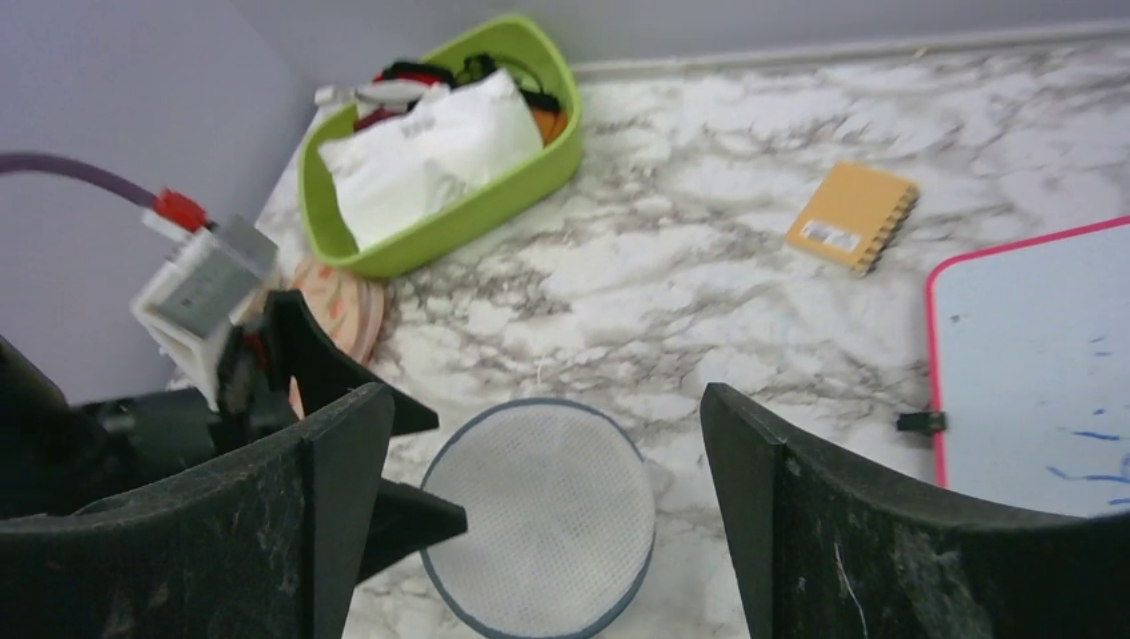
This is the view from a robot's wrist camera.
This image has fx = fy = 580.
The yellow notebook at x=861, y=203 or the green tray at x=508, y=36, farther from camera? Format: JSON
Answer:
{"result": "green tray"}
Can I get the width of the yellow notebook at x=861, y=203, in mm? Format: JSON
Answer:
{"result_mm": 82}
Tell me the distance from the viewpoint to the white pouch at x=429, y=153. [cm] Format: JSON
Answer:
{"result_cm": 65}
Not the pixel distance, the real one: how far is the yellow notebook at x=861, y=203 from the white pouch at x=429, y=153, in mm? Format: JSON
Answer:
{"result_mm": 452}
